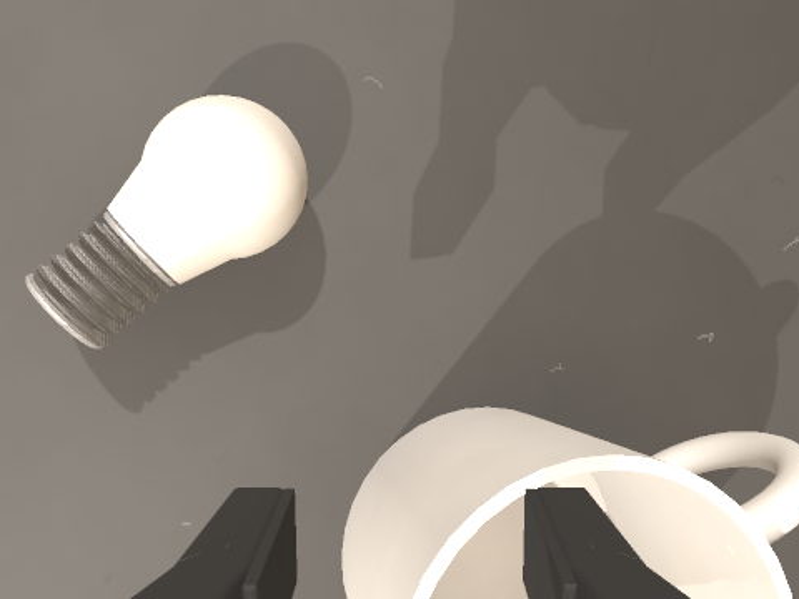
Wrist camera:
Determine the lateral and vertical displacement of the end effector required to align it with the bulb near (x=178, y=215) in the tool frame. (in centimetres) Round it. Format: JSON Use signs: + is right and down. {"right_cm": -6, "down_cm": -5}
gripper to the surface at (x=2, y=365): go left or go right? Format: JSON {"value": "left"}
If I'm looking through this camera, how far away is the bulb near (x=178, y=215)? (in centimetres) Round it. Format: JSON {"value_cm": 17}
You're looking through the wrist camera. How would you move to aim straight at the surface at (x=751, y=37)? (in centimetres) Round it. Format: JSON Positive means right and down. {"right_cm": 12, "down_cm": -11}
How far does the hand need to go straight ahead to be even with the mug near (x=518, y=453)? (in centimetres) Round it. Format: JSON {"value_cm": 3}
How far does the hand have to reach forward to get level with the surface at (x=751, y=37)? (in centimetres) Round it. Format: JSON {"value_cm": 14}
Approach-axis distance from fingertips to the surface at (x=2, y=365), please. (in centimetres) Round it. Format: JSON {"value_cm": 7}
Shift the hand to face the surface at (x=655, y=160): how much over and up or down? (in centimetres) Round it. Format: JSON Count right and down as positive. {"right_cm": 8, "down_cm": -7}
